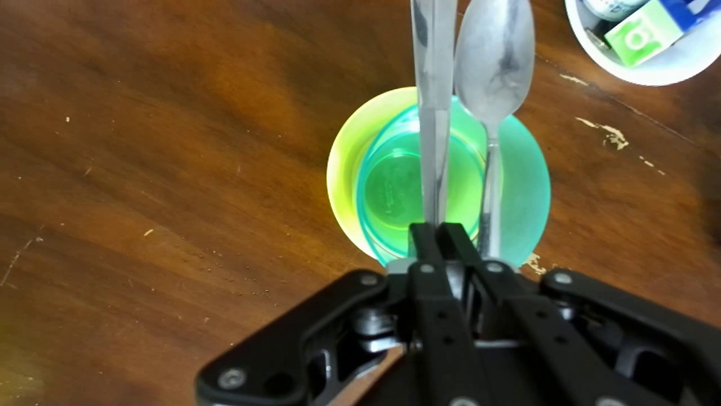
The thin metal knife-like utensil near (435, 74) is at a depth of 16.2 cm.
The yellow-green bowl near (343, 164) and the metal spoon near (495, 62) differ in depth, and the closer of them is the metal spoon.
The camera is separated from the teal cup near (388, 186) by 31.7 cm.
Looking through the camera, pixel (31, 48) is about 29.5 cm away.
